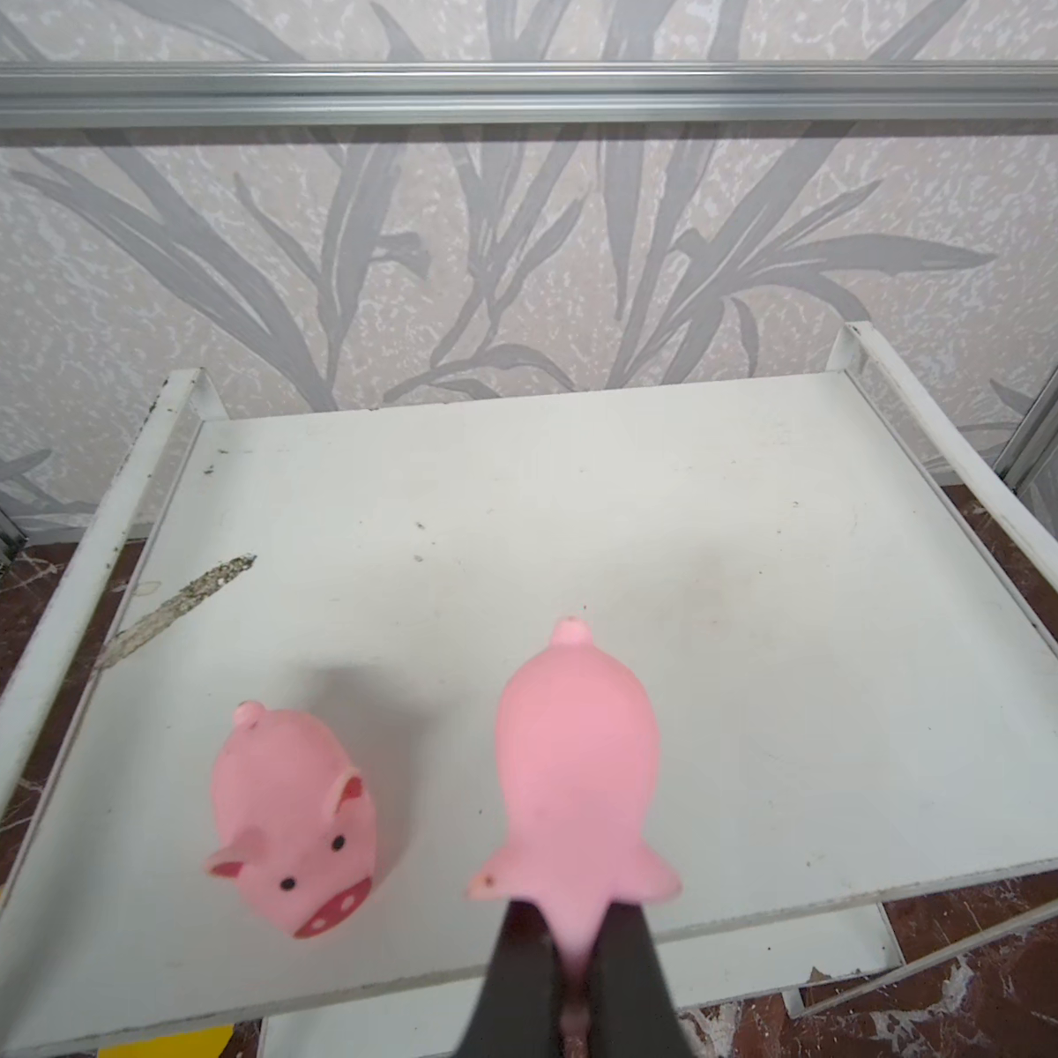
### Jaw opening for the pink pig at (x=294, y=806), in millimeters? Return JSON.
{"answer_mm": 35}

